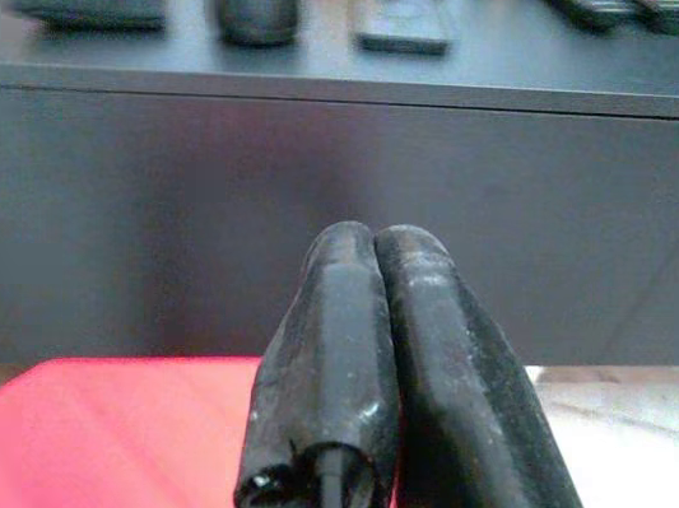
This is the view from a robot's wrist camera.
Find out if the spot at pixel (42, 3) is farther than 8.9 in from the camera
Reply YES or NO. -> YES
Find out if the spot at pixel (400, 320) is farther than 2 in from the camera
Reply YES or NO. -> YES
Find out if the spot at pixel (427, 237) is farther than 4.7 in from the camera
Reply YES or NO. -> NO
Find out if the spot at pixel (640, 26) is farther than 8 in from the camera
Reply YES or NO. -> YES
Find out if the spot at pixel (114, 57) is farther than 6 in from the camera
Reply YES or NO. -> YES
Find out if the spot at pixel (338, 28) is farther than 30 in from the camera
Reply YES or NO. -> NO
